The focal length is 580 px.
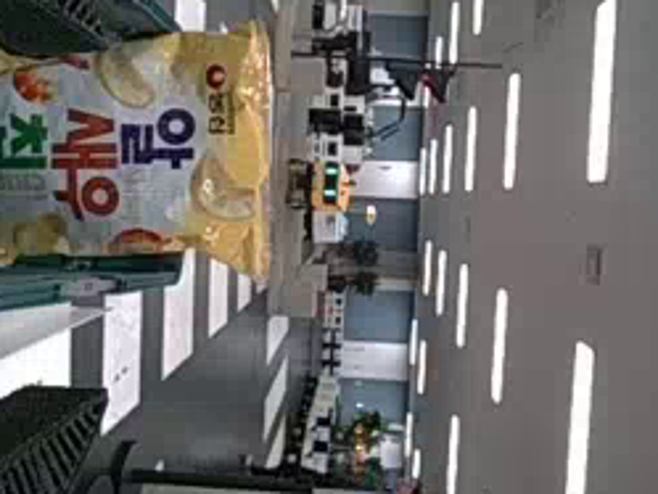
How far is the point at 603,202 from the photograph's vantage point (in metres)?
3.908

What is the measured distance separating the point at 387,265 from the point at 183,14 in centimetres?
1071.0

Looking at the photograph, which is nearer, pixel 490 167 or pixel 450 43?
pixel 490 167

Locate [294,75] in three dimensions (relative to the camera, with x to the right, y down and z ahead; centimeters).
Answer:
(-39.3, -198.4, 650.8)

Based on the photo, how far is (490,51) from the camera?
24.700 ft

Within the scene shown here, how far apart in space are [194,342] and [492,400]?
13.751 ft

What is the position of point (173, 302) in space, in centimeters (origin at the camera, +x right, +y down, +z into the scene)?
(-88.8, 31.4, 327.8)

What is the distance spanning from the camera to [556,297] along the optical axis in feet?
15.629

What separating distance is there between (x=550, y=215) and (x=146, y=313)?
3.590 meters

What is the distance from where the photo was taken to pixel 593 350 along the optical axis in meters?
3.976

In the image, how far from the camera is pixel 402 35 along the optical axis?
12.775 meters

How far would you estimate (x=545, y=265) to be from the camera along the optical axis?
5096mm

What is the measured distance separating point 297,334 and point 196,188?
32.215 feet

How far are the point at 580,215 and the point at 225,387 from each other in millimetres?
3091

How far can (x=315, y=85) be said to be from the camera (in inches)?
262.32

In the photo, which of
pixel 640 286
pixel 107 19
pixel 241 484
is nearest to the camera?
pixel 107 19

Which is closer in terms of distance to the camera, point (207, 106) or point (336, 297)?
point (207, 106)

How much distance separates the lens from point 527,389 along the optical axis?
5458 millimetres

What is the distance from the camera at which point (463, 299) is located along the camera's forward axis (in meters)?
8.525

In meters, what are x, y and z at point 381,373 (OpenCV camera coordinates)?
(1.240, 2.961, 13.616)

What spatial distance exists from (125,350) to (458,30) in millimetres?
8737

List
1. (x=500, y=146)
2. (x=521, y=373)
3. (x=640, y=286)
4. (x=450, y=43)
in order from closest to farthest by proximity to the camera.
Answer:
(x=640, y=286)
(x=521, y=373)
(x=500, y=146)
(x=450, y=43)

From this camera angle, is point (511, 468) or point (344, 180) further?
point (344, 180)
